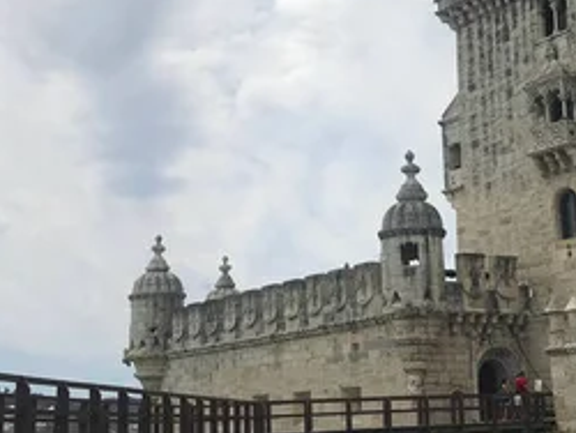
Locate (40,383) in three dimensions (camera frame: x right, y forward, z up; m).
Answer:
(-3.40, 16.38, -2.30)

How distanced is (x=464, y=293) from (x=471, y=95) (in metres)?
8.14

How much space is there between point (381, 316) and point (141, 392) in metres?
13.8

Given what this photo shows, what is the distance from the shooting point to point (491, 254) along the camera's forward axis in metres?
37.2

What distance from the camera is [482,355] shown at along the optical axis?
3467 centimetres

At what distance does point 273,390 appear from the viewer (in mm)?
41014

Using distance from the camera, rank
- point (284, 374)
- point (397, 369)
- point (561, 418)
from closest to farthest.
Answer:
point (561, 418) → point (397, 369) → point (284, 374)

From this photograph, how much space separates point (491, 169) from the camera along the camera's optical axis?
3775 centimetres

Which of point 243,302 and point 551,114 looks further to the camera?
point 243,302

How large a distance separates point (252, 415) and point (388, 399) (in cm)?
371

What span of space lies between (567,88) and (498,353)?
868cm

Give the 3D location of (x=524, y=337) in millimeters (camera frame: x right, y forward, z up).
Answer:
(7542, 35618, -3885)

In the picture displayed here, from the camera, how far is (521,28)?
37.0 metres

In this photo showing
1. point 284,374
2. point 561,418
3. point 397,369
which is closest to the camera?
point 561,418

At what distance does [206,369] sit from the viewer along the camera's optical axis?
45.1 m

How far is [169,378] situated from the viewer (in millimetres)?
47679

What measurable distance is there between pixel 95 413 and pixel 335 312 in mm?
19590

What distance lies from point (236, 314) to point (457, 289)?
11.5 meters

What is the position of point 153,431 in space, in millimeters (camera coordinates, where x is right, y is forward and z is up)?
(-2807, 24781, -4552)

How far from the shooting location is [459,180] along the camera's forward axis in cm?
3934

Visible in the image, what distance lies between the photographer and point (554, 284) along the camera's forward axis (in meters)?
34.7

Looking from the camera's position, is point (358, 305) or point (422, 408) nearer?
point (422, 408)

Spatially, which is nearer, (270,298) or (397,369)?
(397,369)
